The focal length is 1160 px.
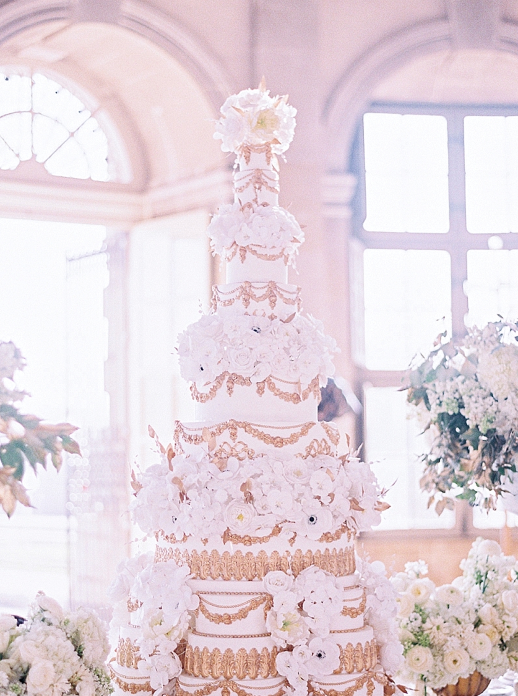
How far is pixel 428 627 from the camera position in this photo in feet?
14.4

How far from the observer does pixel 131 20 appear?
818 centimetres

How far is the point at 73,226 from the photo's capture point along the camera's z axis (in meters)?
9.63

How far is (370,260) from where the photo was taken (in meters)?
9.62

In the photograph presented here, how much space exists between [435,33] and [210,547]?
602cm

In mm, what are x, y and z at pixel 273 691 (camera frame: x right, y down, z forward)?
(46, 1105, 3688)

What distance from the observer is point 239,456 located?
3.90 meters

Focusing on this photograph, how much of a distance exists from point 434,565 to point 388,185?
3.17 meters

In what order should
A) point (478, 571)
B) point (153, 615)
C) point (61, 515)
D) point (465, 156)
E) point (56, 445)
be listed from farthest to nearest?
point (61, 515)
point (465, 156)
point (478, 571)
point (153, 615)
point (56, 445)

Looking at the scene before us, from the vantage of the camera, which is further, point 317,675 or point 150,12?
point 150,12

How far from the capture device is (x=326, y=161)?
27.9 feet

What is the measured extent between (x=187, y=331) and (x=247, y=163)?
0.66 m

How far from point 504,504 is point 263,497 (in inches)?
67.2

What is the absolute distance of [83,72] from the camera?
29.9ft

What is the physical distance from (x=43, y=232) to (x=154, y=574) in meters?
6.28

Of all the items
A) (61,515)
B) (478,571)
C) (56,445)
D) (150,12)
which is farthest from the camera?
(61,515)

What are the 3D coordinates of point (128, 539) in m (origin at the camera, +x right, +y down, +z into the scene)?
(-0.98, 1.44, 8.66)

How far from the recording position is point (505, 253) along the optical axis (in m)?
9.80

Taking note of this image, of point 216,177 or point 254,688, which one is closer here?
point 254,688

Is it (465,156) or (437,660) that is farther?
(465,156)

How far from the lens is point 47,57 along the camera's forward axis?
29.4 ft

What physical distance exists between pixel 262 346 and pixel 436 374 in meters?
1.34

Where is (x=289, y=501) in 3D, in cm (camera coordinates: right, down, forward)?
(10, 50, 378)
